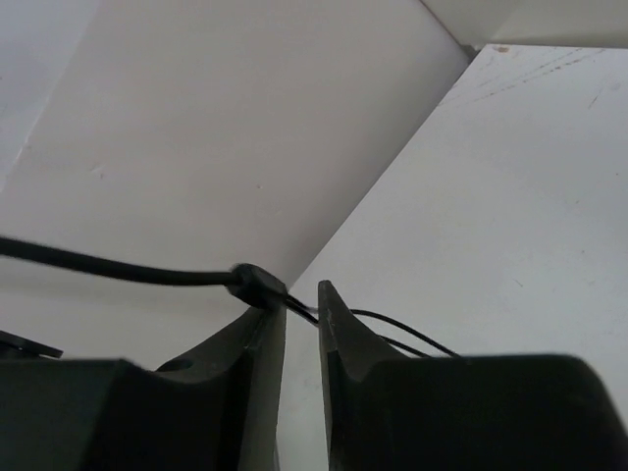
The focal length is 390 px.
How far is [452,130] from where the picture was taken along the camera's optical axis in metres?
0.629

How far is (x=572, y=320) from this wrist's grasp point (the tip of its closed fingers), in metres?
0.304

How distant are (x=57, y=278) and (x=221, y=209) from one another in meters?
0.359

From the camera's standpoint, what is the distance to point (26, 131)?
657 millimetres

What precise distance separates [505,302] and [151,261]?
686 millimetres

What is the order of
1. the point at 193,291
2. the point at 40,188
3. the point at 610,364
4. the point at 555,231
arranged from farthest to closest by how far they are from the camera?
the point at 193,291
the point at 40,188
the point at 555,231
the point at 610,364

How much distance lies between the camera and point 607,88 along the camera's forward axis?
1.396 feet

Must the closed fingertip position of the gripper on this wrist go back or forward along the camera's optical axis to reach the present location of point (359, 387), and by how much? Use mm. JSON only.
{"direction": "back", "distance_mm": 110}

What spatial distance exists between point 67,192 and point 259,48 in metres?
0.445

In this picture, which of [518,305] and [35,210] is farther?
[35,210]

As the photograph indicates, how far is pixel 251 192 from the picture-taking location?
0.806m

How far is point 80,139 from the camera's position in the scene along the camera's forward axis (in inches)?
26.94

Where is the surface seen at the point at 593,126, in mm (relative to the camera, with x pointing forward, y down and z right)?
(418, -122, 302)

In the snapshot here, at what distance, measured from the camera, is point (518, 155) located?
48.5 cm

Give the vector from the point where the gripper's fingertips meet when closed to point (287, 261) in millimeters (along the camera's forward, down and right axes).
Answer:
(745, 34, -59)

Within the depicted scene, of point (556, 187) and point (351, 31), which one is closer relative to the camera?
point (556, 187)

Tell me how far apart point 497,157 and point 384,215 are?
212mm

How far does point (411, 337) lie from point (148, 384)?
47.9 centimetres

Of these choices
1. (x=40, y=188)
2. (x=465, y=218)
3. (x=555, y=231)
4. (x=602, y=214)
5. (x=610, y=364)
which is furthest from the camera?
(x=40, y=188)

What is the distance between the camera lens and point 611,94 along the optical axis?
0.419m

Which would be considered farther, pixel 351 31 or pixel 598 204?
pixel 351 31

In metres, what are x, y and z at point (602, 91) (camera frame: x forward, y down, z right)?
(0.430, -0.165, 0.322)

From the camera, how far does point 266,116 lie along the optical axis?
0.748 metres

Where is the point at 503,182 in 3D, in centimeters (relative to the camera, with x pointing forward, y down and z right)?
(48.4, -7.1, 23.6)

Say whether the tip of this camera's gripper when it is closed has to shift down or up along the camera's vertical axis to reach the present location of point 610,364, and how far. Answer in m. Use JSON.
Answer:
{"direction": "down", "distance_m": 0.080}

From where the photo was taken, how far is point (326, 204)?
855mm
